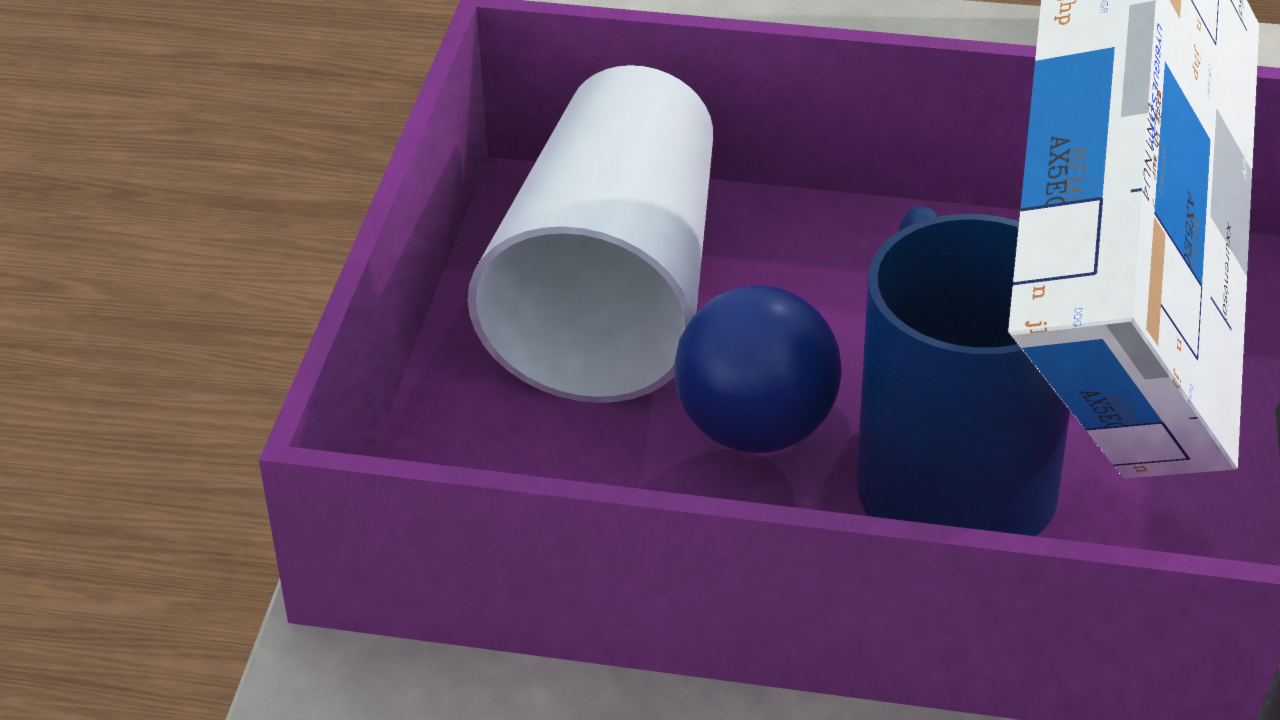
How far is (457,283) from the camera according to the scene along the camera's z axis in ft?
2.965

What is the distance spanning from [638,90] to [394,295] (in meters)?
0.120

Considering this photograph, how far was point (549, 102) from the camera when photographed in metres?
0.938

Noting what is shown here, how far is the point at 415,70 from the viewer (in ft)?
8.623

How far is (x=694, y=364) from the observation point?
79.0cm

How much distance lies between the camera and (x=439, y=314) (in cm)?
89.1

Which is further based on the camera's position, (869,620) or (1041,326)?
(869,620)

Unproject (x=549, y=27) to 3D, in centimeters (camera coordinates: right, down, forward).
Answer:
(-3.5, -12.8, 91.4)

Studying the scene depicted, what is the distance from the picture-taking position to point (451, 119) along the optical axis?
895 mm

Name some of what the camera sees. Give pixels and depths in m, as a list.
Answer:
- box (1140, 225): 0.685 m
- ball (757, 369): 0.780 m

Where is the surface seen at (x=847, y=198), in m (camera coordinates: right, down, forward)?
(0.082, -0.064, 0.937)

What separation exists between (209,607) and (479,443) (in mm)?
1258

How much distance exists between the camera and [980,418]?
0.750 m

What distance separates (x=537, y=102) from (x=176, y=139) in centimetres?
167.2

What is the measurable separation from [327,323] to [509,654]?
12.3cm

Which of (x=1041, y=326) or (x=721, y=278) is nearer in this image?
(x=1041, y=326)

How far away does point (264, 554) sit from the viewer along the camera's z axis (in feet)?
6.852

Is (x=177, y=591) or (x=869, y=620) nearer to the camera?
(x=869, y=620)
